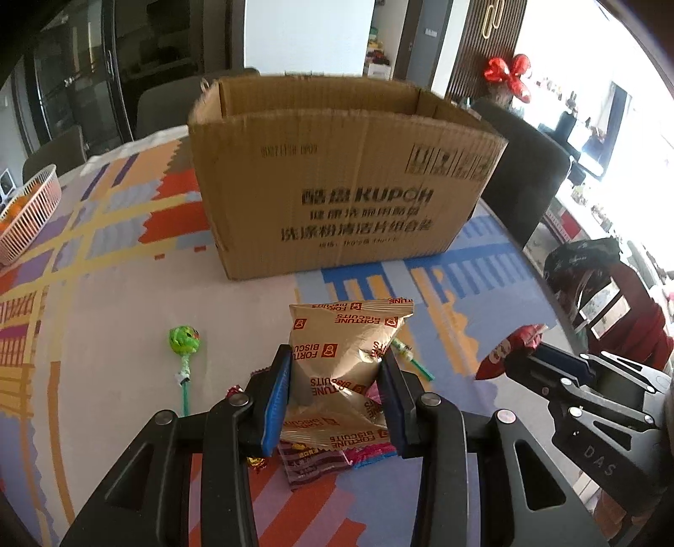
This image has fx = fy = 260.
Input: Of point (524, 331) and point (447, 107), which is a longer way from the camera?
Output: point (447, 107)
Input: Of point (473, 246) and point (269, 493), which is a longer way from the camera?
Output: point (473, 246)
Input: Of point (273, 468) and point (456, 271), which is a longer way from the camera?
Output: point (456, 271)
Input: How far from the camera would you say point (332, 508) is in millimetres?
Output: 133
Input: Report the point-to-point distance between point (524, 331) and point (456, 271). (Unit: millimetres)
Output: 146
